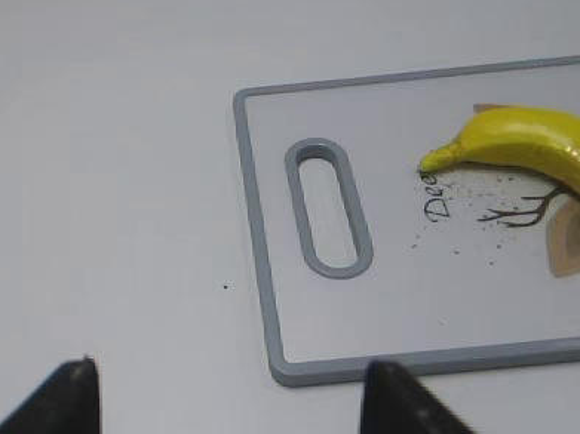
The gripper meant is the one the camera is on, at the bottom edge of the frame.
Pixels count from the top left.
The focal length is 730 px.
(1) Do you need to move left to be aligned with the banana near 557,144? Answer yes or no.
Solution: No
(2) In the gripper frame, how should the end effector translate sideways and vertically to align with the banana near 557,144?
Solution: Right 19.1 cm, down 3.2 cm
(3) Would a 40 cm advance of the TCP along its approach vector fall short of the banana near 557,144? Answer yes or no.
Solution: No
